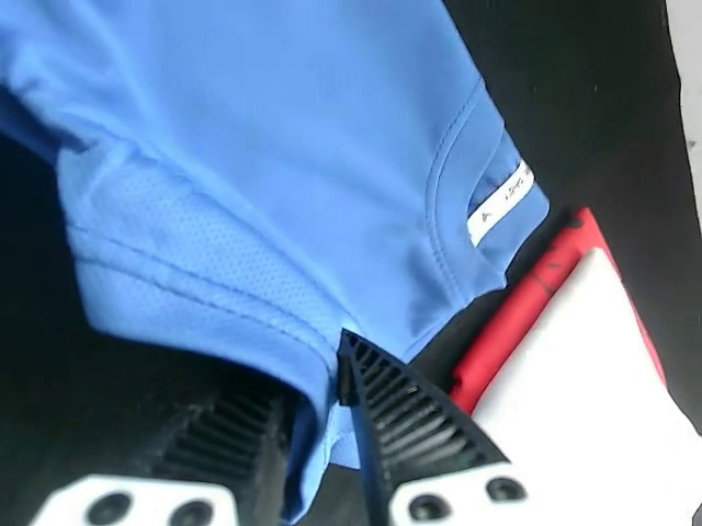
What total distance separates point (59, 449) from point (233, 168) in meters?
0.094

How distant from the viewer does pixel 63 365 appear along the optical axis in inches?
5.54

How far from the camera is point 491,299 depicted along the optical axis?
0.231 meters

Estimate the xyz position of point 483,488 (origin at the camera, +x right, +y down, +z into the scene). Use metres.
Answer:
(0.021, 0.036, 0.077)

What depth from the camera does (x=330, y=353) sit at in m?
0.123

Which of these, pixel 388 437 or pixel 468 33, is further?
pixel 468 33

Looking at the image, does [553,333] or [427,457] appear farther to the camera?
[553,333]

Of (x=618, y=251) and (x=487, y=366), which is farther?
(x=618, y=251)

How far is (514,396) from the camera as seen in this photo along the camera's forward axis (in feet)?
0.669

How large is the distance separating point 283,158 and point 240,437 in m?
0.088

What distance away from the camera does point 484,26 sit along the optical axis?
0.205 meters

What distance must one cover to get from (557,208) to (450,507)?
0.668 feet

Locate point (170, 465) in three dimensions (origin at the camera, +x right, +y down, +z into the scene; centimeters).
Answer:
(-2.9, 3.4, 8.2)

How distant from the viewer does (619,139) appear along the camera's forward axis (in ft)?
0.906

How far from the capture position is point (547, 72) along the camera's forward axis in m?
0.232

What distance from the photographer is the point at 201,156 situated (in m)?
0.137

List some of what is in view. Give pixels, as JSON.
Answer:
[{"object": "small white neck label", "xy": [507, 202]}]
